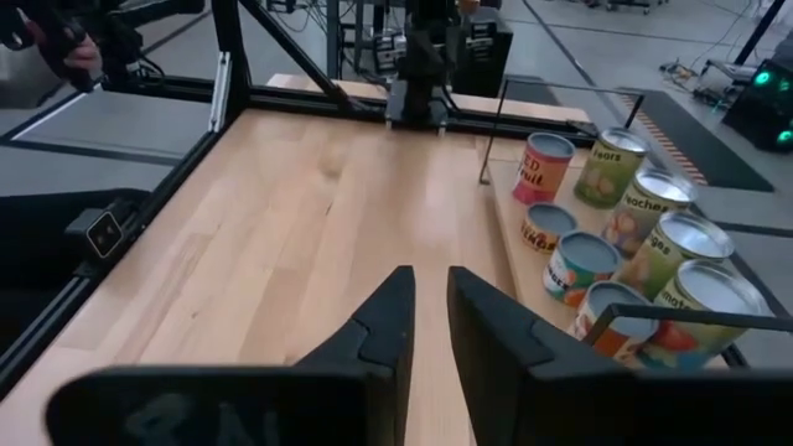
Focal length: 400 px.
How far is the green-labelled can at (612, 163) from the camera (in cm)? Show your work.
Physical size ≈ 11.0 cm
Opposite edges: (589, 203), (630, 132)
Apparent size = √((630 − 589)² + (203 − 132)²) = 82 px
Depth = focal length × physical size / apparent size = 400 × 11.0 / 82 = 53.7 cm
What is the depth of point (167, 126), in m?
2.17
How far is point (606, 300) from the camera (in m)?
0.38
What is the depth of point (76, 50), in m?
0.65
